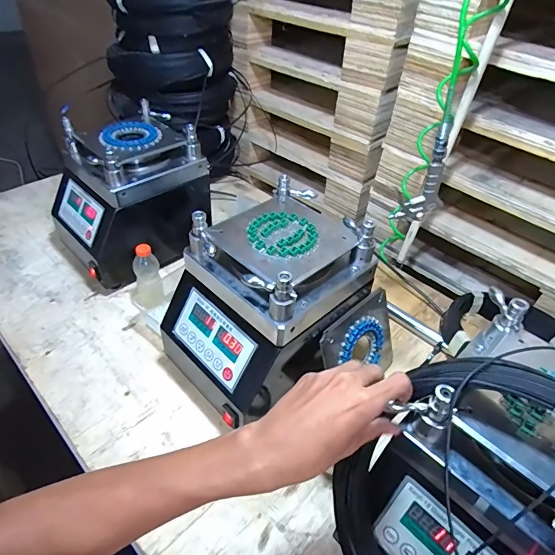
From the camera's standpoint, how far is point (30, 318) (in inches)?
31.91

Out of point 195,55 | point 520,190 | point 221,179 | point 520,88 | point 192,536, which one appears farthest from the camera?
point 221,179

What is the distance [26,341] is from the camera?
77.0 centimetres

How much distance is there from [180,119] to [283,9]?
391mm

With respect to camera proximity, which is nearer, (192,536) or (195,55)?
(192,536)

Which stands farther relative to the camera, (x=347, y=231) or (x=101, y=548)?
(x=347, y=231)

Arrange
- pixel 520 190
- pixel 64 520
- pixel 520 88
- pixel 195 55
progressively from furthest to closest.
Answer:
pixel 195 55 > pixel 520 88 > pixel 520 190 > pixel 64 520

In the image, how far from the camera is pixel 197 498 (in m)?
0.32

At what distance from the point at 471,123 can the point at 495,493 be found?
0.70 metres

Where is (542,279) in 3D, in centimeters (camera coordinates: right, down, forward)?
(55.7, 0.5, 85.0)

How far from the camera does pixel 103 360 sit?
750 millimetres

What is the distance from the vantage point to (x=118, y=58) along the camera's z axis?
102.5cm

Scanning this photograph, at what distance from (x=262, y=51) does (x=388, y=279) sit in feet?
2.38

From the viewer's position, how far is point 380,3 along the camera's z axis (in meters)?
0.84

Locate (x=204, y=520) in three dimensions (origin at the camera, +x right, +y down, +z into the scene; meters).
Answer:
(-0.101, 0.336, 0.561)

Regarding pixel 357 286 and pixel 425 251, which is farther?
pixel 425 251

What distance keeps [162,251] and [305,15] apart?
2.275 feet

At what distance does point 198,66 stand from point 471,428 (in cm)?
102.1

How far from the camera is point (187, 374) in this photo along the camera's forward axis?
28.74 inches

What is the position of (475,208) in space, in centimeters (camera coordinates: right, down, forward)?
(51.0, -17.8, 104.2)

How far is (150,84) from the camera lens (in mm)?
1065

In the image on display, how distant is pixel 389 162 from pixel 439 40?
26.2 centimetres

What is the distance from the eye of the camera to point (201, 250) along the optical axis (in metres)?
0.61
